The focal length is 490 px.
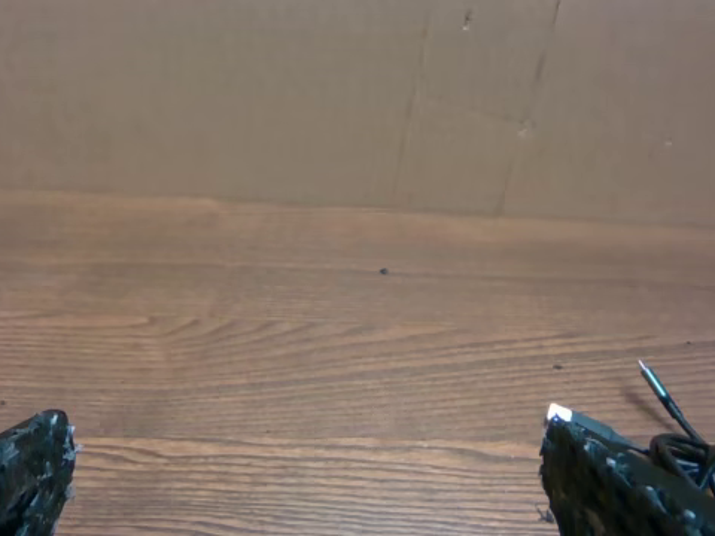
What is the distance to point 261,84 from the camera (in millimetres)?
544

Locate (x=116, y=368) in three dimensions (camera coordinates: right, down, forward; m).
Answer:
(-0.169, 0.071, 0.326)

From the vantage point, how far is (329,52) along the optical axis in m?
0.54

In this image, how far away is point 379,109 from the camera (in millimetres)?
577

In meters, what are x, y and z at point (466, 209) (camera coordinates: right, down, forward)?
(0.143, -0.078, 0.659)

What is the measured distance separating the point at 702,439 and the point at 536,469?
0.13 metres

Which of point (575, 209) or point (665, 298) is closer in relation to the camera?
point (665, 298)

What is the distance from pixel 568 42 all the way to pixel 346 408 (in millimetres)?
496

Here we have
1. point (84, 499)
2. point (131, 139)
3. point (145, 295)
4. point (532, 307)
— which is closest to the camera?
point (84, 499)

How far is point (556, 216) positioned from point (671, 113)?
0.584 ft

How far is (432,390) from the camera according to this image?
35.4cm

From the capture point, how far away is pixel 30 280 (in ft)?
1.31

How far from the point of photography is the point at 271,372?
0.35m

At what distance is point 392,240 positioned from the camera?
21.96 inches

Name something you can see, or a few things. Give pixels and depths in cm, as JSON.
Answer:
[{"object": "plain brown wall", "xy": [286, 90], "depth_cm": 55.1}]

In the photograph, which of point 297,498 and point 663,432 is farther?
point 663,432

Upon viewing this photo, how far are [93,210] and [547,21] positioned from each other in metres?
0.56

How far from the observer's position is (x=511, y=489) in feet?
0.95
